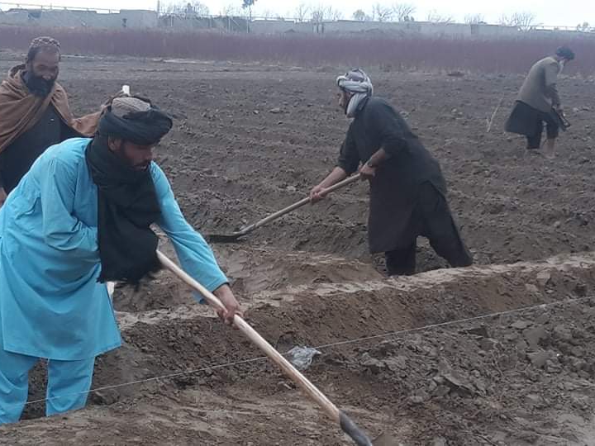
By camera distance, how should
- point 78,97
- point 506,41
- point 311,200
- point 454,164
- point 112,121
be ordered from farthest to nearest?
1. point 506,41
2. point 78,97
3. point 454,164
4. point 311,200
5. point 112,121

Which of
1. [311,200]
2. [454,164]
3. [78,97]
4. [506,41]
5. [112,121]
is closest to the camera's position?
[112,121]

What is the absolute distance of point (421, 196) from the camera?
588 centimetres

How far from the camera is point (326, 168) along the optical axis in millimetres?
9912

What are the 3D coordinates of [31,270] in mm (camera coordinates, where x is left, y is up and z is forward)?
(1002, -179, 3484)

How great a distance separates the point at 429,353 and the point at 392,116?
191 cm

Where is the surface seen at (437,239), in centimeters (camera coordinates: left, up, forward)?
(-90, -10, 595)

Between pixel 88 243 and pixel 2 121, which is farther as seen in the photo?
pixel 2 121

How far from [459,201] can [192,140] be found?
4.49 meters

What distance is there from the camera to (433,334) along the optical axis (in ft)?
15.3

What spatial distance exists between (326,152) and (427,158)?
4977mm

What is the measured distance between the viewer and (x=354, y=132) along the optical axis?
236 inches

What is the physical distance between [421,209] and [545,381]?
1.83m

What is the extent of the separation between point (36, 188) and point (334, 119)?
34.9ft

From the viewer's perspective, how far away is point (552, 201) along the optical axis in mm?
8697

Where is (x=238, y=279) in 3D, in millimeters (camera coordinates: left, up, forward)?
(436, -417, 6801)

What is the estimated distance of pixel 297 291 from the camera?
16.8 ft

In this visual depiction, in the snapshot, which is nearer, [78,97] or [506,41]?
[78,97]

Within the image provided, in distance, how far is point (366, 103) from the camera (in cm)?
580

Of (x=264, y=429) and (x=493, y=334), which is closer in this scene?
(x=264, y=429)

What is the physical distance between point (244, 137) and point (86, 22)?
3865 cm

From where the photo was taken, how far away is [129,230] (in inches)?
132

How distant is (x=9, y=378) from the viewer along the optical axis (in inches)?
142
